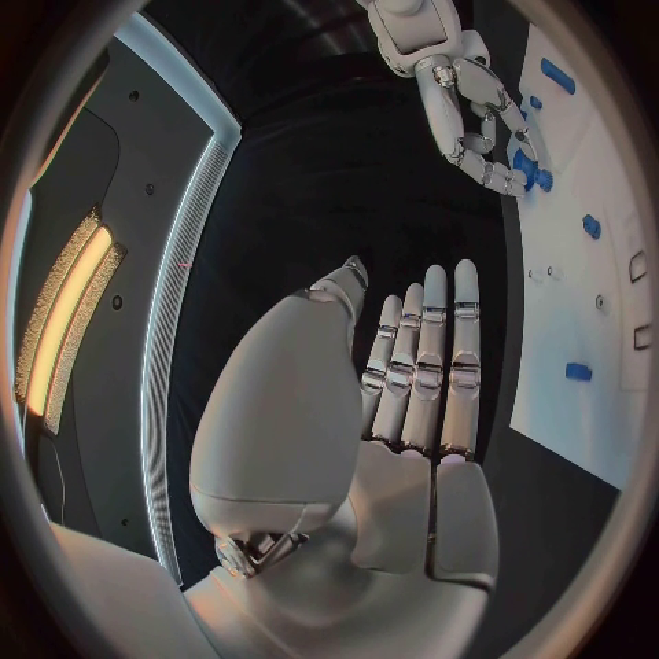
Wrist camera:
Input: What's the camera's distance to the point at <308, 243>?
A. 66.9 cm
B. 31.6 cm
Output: A
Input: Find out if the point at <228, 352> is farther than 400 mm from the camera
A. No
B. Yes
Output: B
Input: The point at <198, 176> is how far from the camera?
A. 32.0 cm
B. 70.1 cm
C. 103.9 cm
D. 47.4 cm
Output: C
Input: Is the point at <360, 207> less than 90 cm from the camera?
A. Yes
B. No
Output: A
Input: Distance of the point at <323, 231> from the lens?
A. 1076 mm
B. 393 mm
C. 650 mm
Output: C
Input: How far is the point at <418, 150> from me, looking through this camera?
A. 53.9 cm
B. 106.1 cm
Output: A
